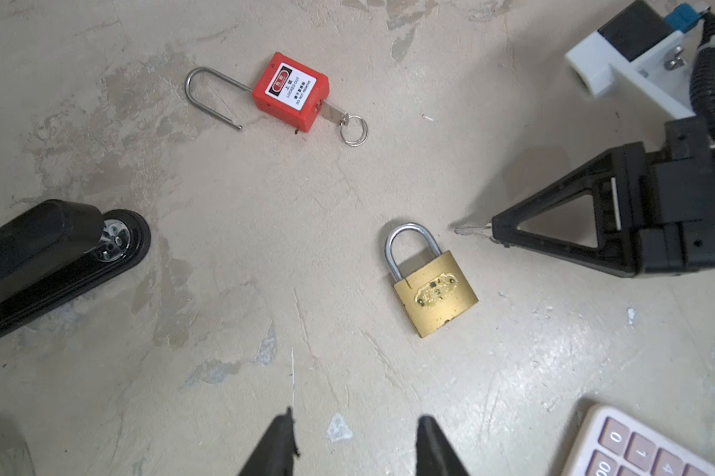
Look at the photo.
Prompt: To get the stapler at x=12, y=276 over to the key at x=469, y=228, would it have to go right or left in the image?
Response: right

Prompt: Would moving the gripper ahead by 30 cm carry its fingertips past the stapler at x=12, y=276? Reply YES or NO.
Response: YES

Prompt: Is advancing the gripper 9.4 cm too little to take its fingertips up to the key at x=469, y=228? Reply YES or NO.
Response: YES

